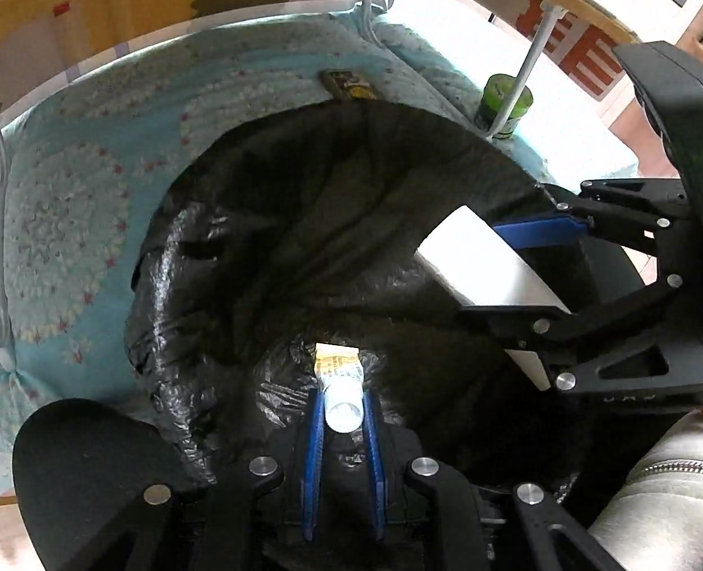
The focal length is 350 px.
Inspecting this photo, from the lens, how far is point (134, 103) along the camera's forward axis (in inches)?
12.96

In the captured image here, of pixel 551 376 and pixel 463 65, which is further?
pixel 463 65

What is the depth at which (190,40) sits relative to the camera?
40.6cm

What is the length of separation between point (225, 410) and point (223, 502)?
0.07 metres

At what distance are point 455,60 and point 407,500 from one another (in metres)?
0.71

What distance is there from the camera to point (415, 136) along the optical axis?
0.18 metres

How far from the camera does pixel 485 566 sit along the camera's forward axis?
4.2 centimetres

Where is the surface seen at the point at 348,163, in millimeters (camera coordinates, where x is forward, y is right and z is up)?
(180, -1, 66)

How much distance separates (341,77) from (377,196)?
0.33 metres

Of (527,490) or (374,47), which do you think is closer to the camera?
(527,490)

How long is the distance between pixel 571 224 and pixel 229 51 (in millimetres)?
496

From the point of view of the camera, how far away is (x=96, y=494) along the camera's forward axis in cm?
12.2

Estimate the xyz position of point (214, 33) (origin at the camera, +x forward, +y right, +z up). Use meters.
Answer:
(0.422, -0.218, 0.423)

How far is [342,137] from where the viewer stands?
169 millimetres

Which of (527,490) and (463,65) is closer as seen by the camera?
(527,490)

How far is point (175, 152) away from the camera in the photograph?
1.024 feet

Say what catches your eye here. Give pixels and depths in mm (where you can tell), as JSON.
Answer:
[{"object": "light blue patterned cover", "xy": [57, 201], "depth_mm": 267}, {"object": "black trash bag", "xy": [288, 245]}]

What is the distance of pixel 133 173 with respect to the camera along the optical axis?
29.4cm
